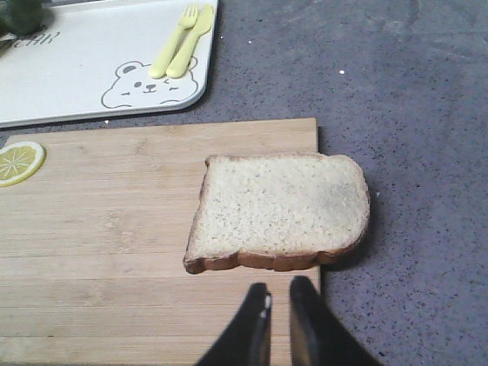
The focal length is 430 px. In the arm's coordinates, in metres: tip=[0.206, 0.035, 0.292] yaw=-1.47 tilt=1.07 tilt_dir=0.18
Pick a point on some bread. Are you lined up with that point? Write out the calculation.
Bread: pixel (281, 211)
Going straight down, the gripper lands at: (286, 312)
Offset right in the picture ≈ -0.024 m
Offset up in the picture ≈ 0.156 m
Picture right, in the arm's axes = (cos(yaw), sin(yaw)) = (cos(-1.47), sin(-1.47)) = (0.101, -0.995)
Picture up, in the arm's axes = (-sin(yaw), cos(yaw)) = (0.995, 0.101)
Move = offset right · picture right + offset up · picture up = -0.024 · (0.101, -0.995) + 0.156 · (0.995, 0.101) = (0.153, 0.040) m
Target = tip + move = (0.206, 0.035) + (0.153, 0.040) = (0.359, 0.075) m
Length of the move = √(0.153² + 0.040²) = 0.158 m
Lined up (within 0.02 m)? 0.158 ≥ 0.02, so no
